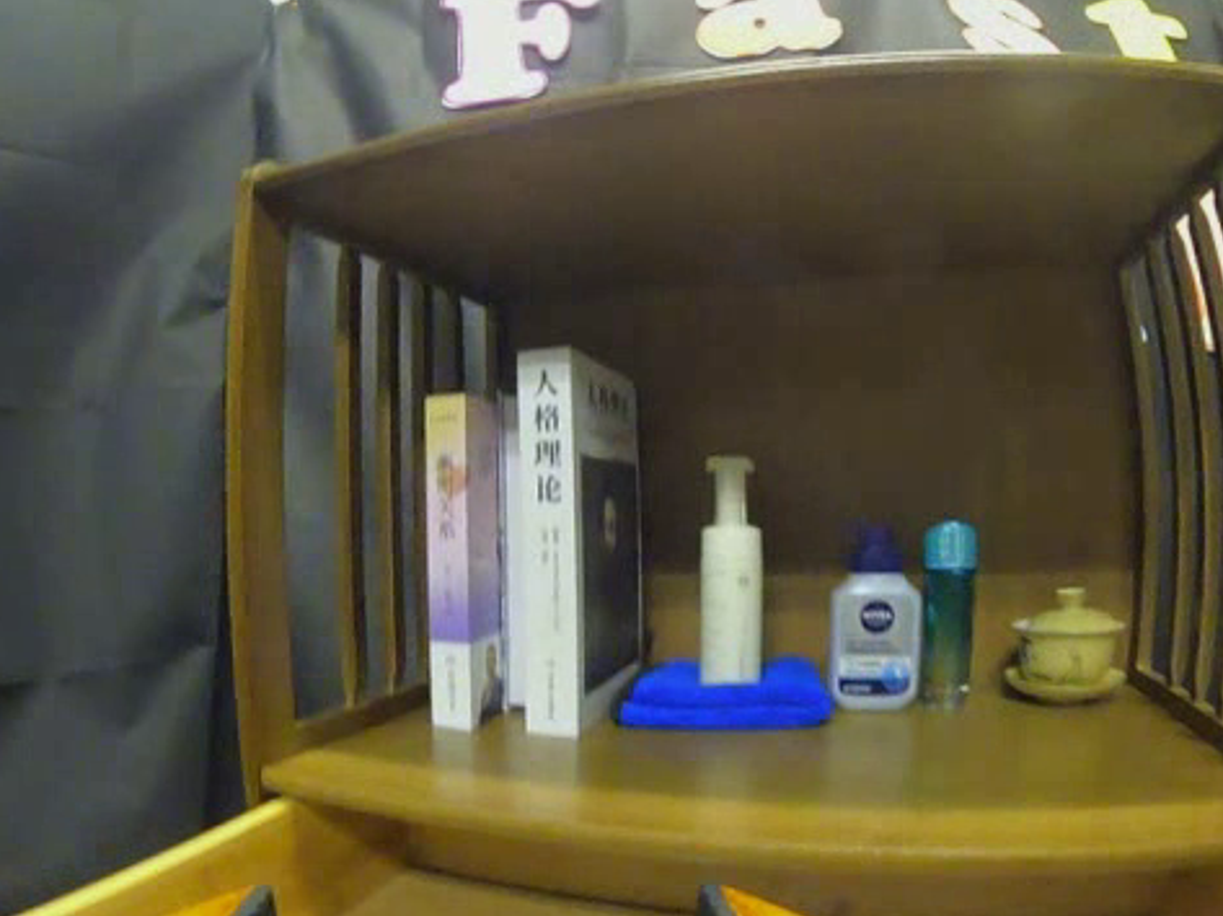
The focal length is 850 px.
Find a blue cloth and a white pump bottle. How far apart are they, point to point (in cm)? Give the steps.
Blue cloth: at (665, 697), depth ≈ 53.8 cm
White pump bottle: at (735, 542), depth ≈ 57.6 cm
Difference in the image plane ≈ 13.0 cm
Depth difference = 57.6 - 53.8 = 3.8 cm
Total distance = √(difference in the image plane² + depth difference²) = √(13.0² + 3.8²) = 13.5 cm
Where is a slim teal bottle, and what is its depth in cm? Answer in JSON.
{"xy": [942, 679], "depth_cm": 53.1}
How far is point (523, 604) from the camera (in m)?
0.569
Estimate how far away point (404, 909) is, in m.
0.487
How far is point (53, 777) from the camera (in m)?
0.859
